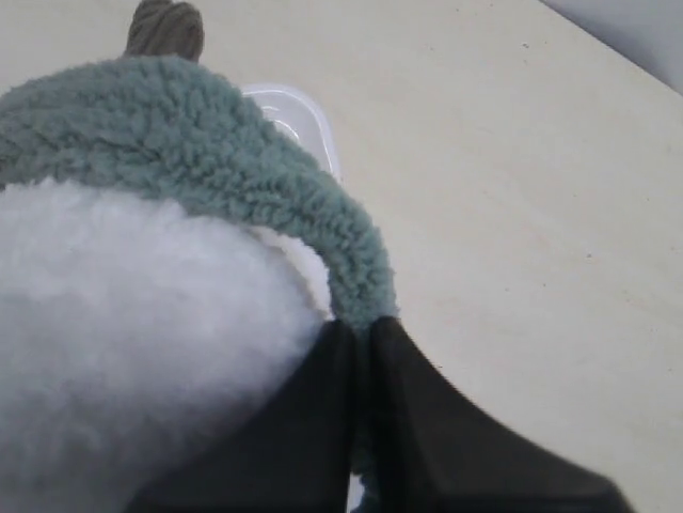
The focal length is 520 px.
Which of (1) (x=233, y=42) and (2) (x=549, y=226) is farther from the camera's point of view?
(2) (x=549, y=226)

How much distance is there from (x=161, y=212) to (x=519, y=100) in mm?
335

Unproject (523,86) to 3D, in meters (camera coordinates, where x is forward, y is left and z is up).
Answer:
(0.383, -0.132, 0.108)

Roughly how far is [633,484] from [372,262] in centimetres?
32.9

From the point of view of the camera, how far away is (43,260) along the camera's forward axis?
0.093 meters

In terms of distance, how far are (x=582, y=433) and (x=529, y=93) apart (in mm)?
234

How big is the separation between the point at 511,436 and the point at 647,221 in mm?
385

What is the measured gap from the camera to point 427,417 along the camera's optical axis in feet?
0.245

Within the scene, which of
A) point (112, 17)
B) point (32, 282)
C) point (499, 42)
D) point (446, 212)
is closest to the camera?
point (32, 282)

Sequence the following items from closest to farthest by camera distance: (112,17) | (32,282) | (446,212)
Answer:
(32,282) → (112,17) → (446,212)

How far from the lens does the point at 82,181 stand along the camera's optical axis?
0.322 feet

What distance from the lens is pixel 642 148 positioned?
0.409m

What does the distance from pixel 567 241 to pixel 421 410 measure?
32.4cm

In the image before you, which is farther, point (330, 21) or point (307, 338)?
point (330, 21)

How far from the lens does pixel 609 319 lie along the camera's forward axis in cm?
36.3

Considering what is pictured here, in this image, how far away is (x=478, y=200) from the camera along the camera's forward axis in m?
0.350

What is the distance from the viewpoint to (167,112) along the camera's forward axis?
3.97 inches

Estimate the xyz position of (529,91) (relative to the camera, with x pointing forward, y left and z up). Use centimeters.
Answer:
(38.4, -13.7, 10.4)

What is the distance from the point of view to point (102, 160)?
9.8 centimetres

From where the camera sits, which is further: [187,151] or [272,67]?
[272,67]

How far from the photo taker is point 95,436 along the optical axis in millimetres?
89

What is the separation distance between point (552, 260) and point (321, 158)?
172 mm

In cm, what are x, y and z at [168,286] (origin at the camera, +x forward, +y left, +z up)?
(9.7, 3.2, -0.9)
